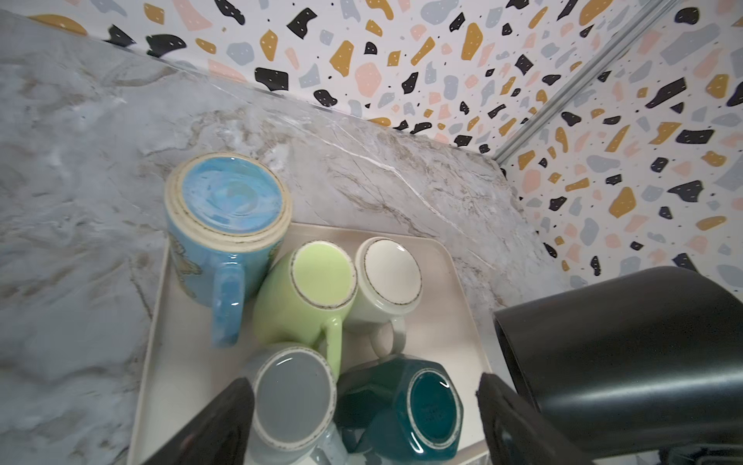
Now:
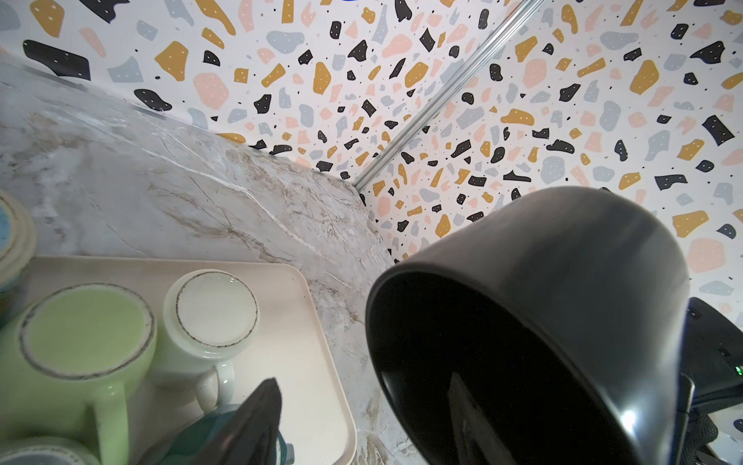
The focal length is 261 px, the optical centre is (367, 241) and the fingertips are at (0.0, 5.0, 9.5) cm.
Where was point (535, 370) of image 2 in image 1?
out of view
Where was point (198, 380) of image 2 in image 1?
[372, 330]
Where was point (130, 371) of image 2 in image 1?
[344, 310]
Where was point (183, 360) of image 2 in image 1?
[368, 310]
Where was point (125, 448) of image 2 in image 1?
[338, 368]
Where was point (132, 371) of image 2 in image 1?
[345, 310]
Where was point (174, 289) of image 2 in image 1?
[361, 251]
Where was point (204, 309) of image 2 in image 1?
[383, 270]
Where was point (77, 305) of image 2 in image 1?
[315, 254]
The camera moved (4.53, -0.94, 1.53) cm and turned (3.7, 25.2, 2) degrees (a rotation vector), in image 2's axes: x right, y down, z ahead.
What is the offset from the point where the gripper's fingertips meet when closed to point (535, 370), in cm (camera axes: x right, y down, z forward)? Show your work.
In image 1: out of view, so can't triangulate
Depth ≈ 12.0 cm
Right of the camera ≈ 7.8 cm
Down from the camera ≈ 5.5 cm
From the fingertips = (right, down, depth) - fingertips = (7.8, 5.5, 12.0) - (0.0, 5.0, 9.5) = (7.8, 0.5, 2.5) cm
Between the fingers? no
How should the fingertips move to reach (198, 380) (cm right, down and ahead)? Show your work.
In image 1: (372, 330)
Lens distortion: small
Corrected for the turn = (372, 330) rotated by (-3.7, -25.2, -2) degrees = (253, 361)
Shift in x = 253 - 198 = 55 px
Pixels from centre = 253 - 367 = -114 px
Depth = (focal length × move right - pixels from centre × move ahead) / shift = (261 × 4.53 - (-114) × 1.53) / 55 = (1182.33 - (-174.42)) / 55 = 1356.75 / 55 = 24.7 cm
Right of the camera ≈ -16.0 cm
Down from the camera ≈ 12.3 cm
From the fingertips = (right, down, depth) - fingertips = (-16.0, 12.3, 24.7) - (0.0, 5.0, 9.5) = (-16.0, 7.3, 15.2) cm
Between the fingers? no
